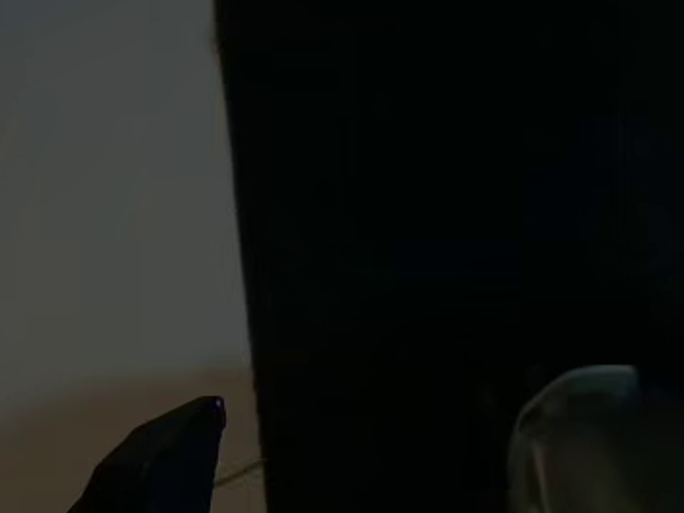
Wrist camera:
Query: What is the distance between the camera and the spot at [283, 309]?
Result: 66.1 centimeters
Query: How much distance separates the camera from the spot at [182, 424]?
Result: 9.9 centimeters
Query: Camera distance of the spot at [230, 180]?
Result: 67.6 centimeters
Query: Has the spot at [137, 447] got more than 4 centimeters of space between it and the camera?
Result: Yep
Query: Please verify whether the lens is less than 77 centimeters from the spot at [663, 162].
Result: Yep
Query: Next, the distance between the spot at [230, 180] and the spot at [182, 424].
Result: 58.7 centimeters
